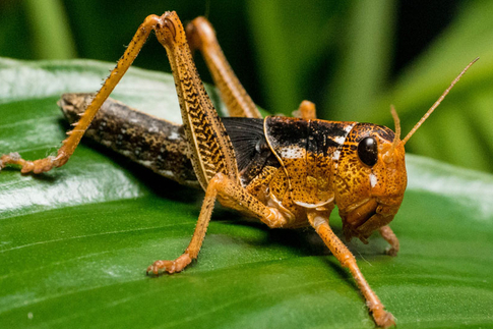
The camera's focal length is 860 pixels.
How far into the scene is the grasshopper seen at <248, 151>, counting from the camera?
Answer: 88 millimetres
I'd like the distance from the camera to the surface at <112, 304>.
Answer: 66 millimetres
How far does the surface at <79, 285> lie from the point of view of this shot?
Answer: 67 millimetres
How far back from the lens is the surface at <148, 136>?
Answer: 84 millimetres
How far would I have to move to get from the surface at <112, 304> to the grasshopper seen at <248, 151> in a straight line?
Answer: 27 millimetres
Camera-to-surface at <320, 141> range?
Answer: 85 millimetres
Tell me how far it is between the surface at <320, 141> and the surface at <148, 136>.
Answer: 17 millimetres
